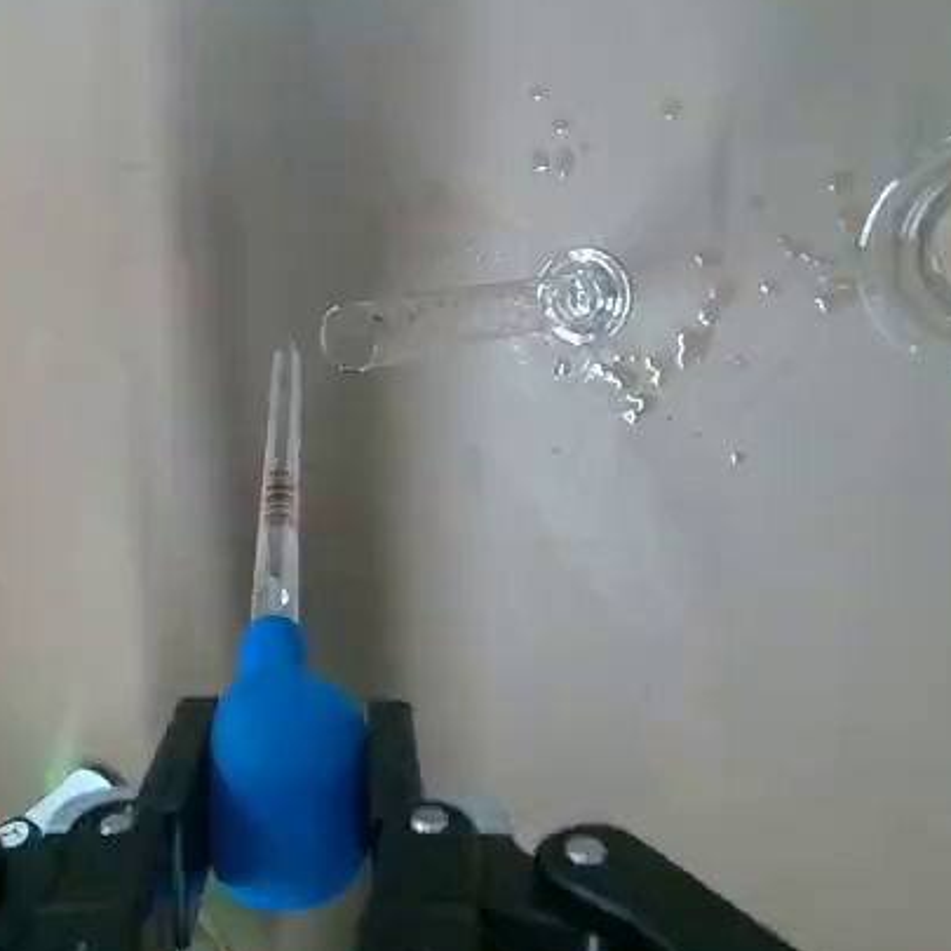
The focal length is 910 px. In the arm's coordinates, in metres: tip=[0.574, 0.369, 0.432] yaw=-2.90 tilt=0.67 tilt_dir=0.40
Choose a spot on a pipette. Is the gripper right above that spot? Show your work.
Pipette: at (280, 480)
Going straight down, the gripper lands at: (829, 390)
Error right in the image ≈ -0.052 m
Error up in the image ≈ 0.025 m (measured parallel to the ground, though from here the point appears below the landing spot)
Image right, in the arm's axes = (cos(yaw), sin(yaw)) = (cos(-2.90), sin(-2.90)) = (-0.971, -0.239)
Image up, in the arm's axes = (-sin(yaw), cos(yaw)) = (0.239, -0.971)
Move = error right · image right + error up · image up = -0.052 · (-0.971, -0.239) + 0.025 · (0.239, -0.971) = (0.056, -0.012) m
Target = tip + move = (0.574, 0.369) + (0.056, -0.012) = (0.630, 0.357) m
Distance to move = √(0.056² + (-0.012)²) = 0.057 m
Lined up (within 0.02 m)? 0.057 ≥ 0.02, so no
